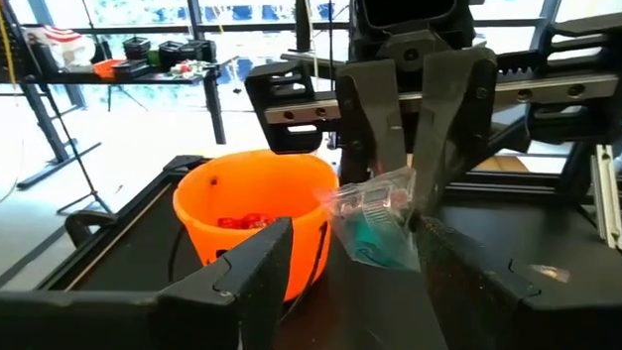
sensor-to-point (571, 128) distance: 162 mm.
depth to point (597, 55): 144 mm.
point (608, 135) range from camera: 157 mm.
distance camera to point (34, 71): 1796 mm.
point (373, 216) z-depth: 125 mm.
